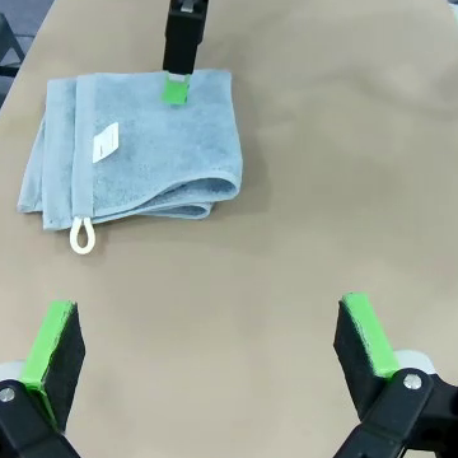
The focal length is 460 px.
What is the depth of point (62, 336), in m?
0.113
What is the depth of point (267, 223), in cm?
41.2
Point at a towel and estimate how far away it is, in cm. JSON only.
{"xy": [174, 164], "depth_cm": 43.2}
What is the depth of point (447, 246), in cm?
40.7
